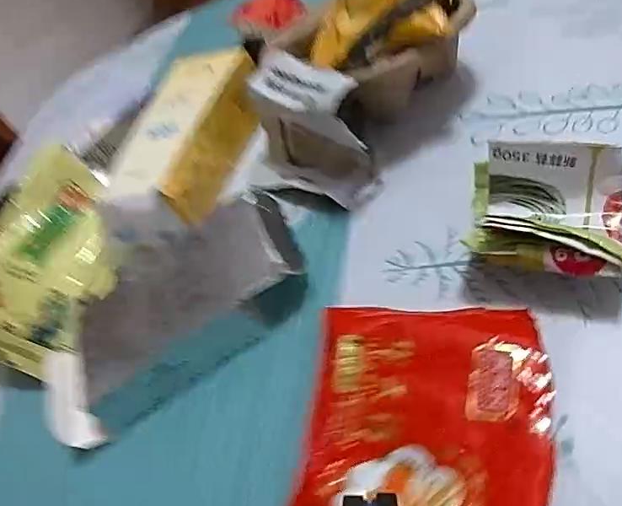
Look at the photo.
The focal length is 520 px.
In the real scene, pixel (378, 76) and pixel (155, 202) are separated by 12 cm, point to point.
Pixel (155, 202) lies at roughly 24 cm from the camera.
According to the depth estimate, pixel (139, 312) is 22 cm from the camera.
